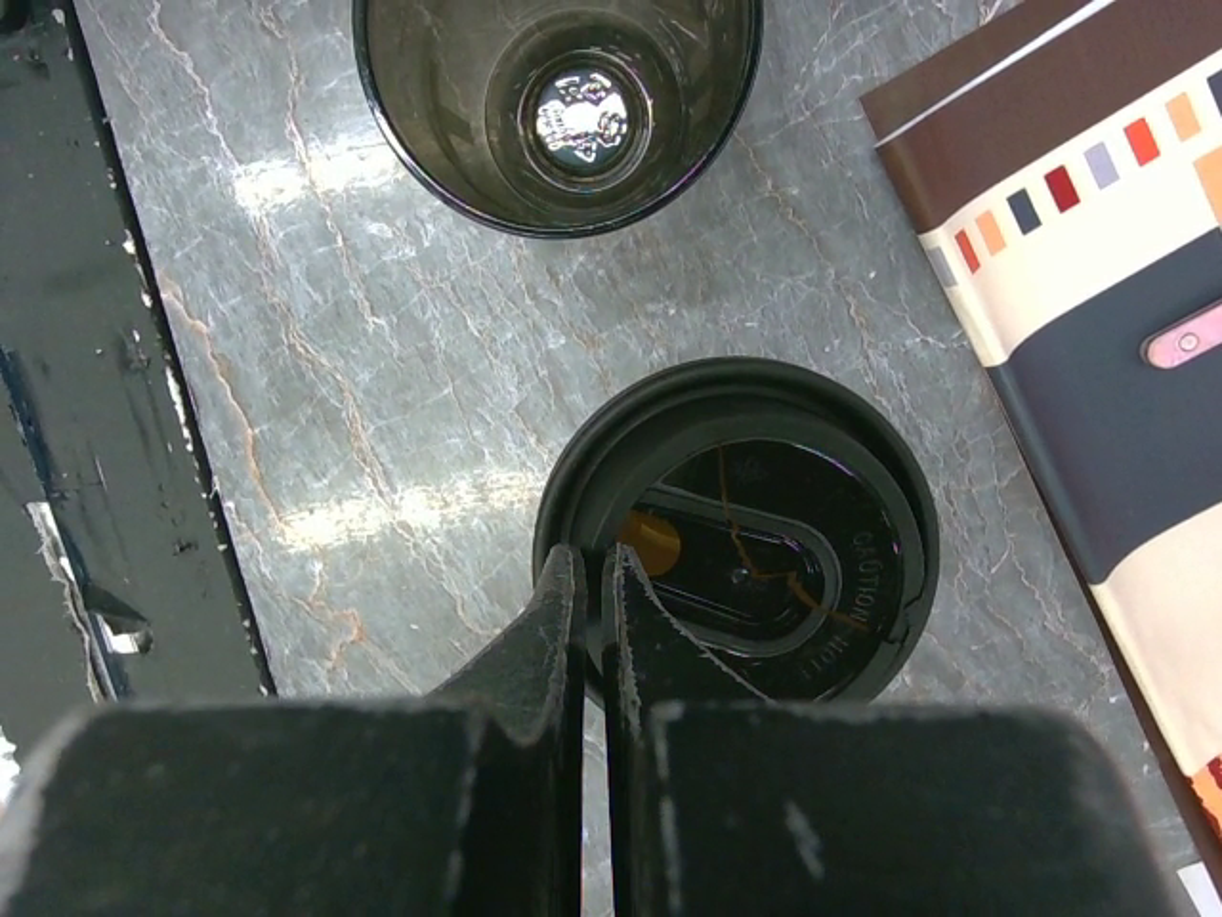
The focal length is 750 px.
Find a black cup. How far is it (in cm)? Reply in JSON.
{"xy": [558, 119], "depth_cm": 25.0}
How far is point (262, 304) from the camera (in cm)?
26.9
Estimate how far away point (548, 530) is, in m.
0.165
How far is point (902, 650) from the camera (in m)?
0.165
